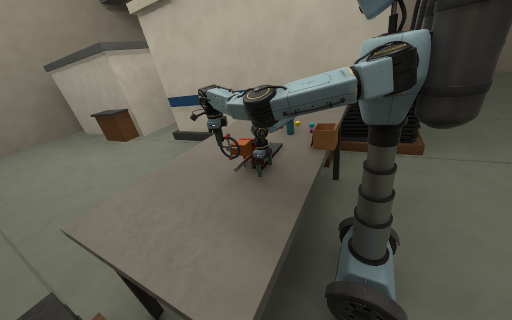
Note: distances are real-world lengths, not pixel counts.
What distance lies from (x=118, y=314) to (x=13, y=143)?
8711 millimetres

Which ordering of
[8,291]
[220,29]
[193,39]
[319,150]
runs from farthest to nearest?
[193,39] → [220,29] → [8,291] → [319,150]

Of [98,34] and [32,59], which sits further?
[98,34]

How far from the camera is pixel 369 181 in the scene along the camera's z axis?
82.6 cm

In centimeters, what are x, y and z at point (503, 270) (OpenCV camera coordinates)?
(150.8, 67.3, 118.9)

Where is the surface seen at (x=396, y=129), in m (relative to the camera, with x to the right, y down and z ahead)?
(0.497, -0.108, 0.690)

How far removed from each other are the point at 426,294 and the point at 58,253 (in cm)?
309.6

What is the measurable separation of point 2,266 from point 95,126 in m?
5.84

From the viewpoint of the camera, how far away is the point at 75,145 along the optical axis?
5823mm

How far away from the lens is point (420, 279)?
122.1cm

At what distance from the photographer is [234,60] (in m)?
3.09

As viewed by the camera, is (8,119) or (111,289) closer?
(111,289)

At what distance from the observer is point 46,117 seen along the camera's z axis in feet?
22.79

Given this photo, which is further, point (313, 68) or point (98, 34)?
point (98, 34)

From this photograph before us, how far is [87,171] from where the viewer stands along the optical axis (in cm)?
379.7

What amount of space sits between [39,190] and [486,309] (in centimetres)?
552.3

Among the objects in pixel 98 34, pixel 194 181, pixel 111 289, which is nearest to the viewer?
pixel 194 181

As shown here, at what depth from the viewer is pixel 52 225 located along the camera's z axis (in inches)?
94.52

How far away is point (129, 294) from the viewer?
1.45 metres

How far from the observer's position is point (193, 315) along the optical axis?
1.590 feet

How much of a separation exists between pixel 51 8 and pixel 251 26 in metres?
8.87

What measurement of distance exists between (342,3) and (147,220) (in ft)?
9.17

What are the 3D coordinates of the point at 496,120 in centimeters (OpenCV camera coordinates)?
(350.8, -57.6, 284.6)
